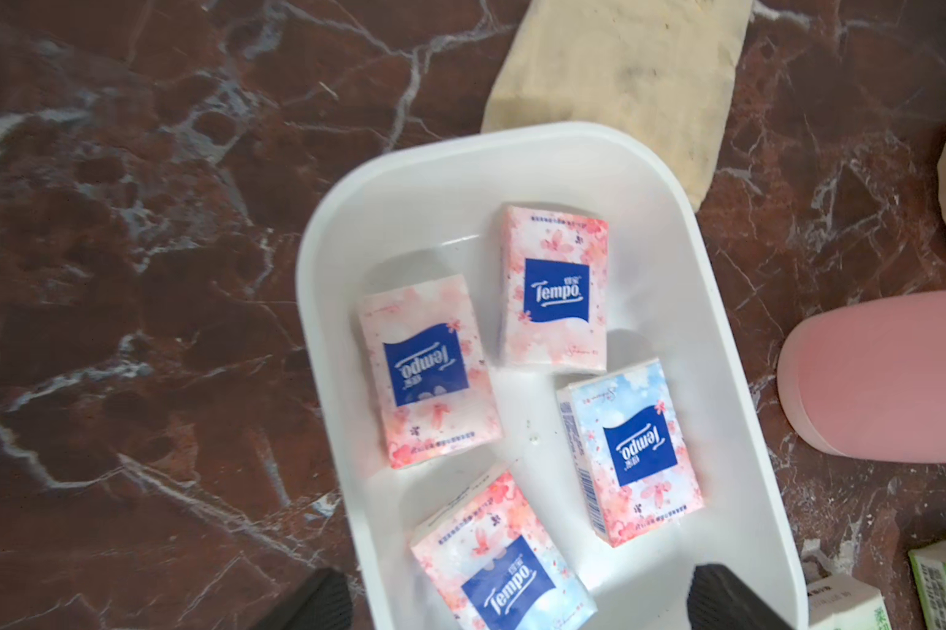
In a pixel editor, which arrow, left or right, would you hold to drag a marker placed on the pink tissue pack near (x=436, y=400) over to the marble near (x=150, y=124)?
left
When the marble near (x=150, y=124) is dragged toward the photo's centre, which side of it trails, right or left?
left
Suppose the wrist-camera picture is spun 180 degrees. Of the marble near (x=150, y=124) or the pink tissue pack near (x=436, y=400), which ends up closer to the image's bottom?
the marble
